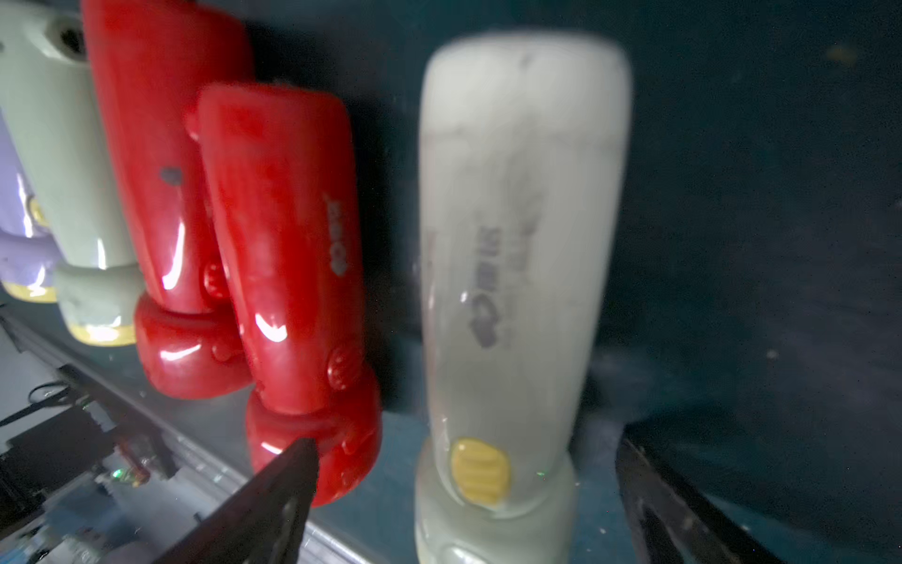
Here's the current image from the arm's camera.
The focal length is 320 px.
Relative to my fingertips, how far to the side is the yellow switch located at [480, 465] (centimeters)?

I'd say 0.4 centimetres to the right.

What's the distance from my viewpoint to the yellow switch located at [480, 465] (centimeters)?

Roughly 7.7 centimetres.

